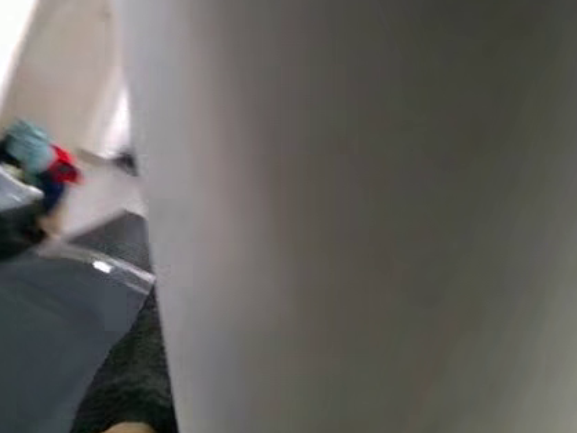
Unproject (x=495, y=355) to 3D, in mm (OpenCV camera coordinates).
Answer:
(17, 11, 46)

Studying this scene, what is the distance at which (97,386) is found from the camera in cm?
7.3

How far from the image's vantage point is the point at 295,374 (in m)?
0.050

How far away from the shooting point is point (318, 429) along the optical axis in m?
0.052

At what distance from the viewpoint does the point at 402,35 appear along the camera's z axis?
3.9 cm

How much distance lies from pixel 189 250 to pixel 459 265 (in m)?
0.023

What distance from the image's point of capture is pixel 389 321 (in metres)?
0.045

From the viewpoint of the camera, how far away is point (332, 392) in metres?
0.049

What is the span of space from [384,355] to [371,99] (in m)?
0.021

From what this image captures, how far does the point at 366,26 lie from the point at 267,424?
3.6 cm

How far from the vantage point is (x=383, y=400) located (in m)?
0.049

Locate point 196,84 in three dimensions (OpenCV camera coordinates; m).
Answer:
(-0.007, -0.010, 0.042)

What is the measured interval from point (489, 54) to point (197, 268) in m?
0.029

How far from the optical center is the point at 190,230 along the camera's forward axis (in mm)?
48

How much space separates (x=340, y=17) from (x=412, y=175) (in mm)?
12

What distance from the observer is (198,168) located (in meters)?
0.045

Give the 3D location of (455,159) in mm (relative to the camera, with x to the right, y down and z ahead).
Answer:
(12, -4, 41)
